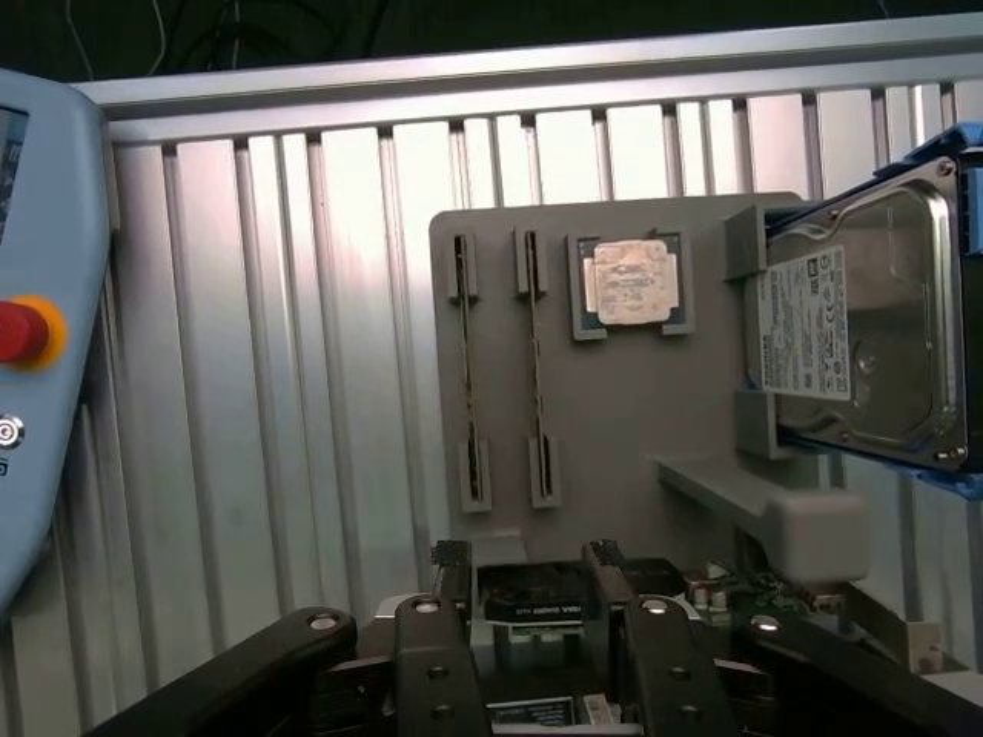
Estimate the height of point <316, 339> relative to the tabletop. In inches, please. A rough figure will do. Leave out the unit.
0
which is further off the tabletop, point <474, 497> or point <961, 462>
point <961, 462>
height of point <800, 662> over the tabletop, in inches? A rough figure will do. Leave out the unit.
10
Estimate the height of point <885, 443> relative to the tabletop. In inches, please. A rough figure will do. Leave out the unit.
5
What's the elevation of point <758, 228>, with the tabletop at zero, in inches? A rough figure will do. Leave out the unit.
2
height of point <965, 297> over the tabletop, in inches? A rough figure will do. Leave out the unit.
6
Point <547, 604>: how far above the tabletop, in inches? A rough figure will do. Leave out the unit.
3
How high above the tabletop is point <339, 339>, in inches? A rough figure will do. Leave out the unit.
0
